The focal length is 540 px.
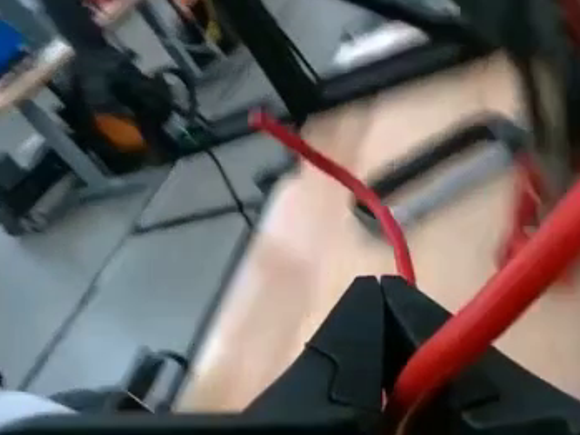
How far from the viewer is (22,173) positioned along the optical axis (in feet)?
11.696

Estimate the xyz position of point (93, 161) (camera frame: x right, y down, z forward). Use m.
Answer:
(-1.194, -0.342, 3.378)

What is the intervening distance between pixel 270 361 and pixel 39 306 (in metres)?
2.657

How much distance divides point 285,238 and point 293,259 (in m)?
0.038

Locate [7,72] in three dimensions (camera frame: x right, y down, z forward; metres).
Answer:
(-1.665, -0.862, 3.273)

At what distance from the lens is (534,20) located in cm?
11.5

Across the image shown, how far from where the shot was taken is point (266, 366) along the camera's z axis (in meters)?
0.398

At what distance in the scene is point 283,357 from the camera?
39.6 centimetres

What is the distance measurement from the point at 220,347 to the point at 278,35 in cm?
36.6

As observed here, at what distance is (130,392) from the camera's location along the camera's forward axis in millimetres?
400

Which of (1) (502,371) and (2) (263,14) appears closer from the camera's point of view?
(1) (502,371)

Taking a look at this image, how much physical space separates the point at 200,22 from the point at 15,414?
11.527ft

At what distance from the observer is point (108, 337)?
217.6 cm

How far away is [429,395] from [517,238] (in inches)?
11.42

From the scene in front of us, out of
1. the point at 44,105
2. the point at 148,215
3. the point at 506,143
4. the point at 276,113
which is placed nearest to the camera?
the point at 506,143

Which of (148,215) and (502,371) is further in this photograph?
(148,215)

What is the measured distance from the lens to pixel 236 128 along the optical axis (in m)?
0.740

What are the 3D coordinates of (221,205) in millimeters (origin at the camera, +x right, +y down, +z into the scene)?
(-304, -57, 2475)

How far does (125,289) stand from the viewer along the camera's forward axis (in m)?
2.388

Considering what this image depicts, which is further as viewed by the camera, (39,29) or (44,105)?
(39,29)

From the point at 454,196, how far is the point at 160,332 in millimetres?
1747

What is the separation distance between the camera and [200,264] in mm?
2200

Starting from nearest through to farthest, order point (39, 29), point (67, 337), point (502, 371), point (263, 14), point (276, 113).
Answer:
point (502, 371), point (263, 14), point (276, 113), point (67, 337), point (39, 29)
